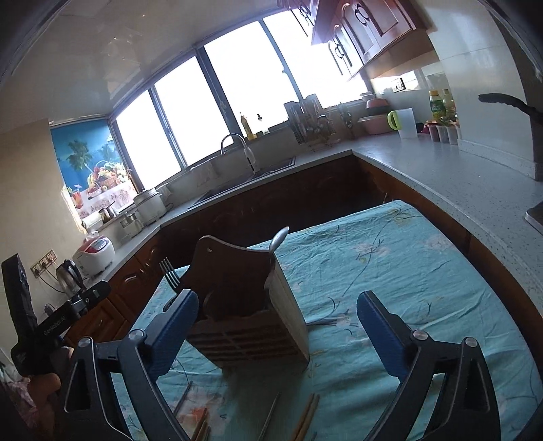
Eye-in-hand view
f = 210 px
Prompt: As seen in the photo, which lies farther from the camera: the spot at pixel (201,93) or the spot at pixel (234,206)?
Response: spot at pixel (201,93)

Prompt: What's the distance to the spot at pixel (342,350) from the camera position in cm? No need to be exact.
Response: 23

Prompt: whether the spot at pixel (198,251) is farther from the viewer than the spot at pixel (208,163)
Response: no

